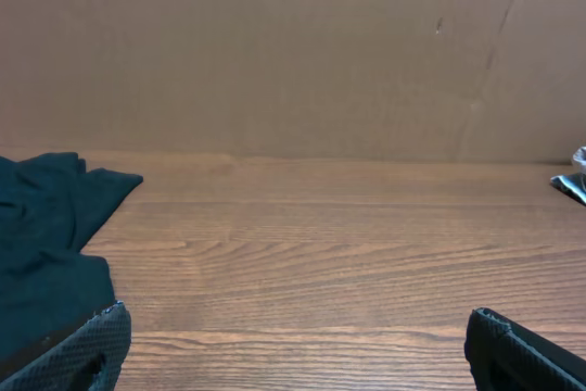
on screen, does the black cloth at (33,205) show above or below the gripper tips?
Above

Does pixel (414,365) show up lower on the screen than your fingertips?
Yes

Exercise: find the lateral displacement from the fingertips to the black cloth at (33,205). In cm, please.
Left 31 cm

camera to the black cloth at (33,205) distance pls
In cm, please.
41 cm

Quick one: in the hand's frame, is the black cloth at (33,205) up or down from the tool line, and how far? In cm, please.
Down 12 cm

